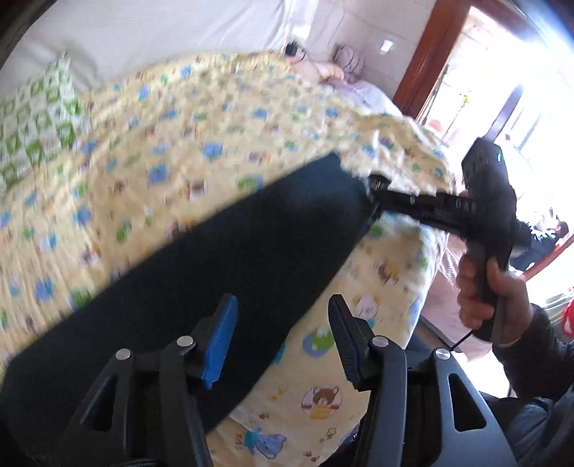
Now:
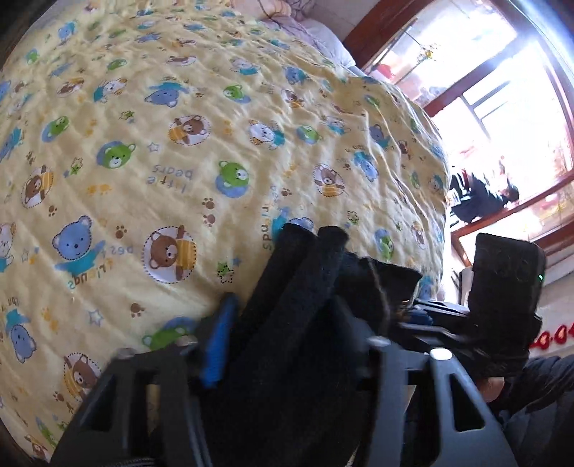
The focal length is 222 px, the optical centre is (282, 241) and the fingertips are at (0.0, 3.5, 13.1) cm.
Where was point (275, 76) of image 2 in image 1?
[318, 112]
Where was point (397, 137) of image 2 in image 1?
[403, 144]
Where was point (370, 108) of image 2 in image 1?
[381, 128]
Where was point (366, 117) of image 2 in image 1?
[377, 132]
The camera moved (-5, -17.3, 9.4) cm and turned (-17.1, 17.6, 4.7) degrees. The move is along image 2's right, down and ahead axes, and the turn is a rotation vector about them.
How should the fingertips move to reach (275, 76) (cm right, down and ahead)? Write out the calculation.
In image 1: (318, 112)
Lens distortion: large, but it has little effect on this depth
Without the rotation = (318, 112) rotated by (17.1, -17.6, -4.7) degrees = (232, -1)
Parallax in y = -1 - 76 = -77 px
Pixels from centre = -1 - 241 = -242 px
Depth = (focal length · move down - pixels from centre · move ahead) / parallax = (222 · (-17.3) - (-242) · 9.4) / (-77) = (-3840.6 - (-2274.8)) / (-77) = -1565.8 / (-77) = 20.3 cm
Right of the camera ≈ -0.8 cm
Down from the camera ≈ -18.9 cm
From the fingertips = (right, down, depth) - fingertips = (-0.8, -18.9, 20.3) - (0.0, 3.5, 13.1) = (-0.8, -22.4, 7.2) cm
Is that point where the fingertips would close? no
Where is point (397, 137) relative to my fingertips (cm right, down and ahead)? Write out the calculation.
In image 1: (403, 144)
Lens distortion: too large to triangulate
Depth ≈ 25.0 cm
Right of the camera ≈ 15.8 cm
Down from the camera ≈ -14.4 cm
From the fingertips = (right, down, depth) - fingertips = (15.8, -14.4, 25.0) - (0.0, 3.5, 13.1) = (15.8, -17.9, 11.9) cm
Is that point where the fingertips would close? no
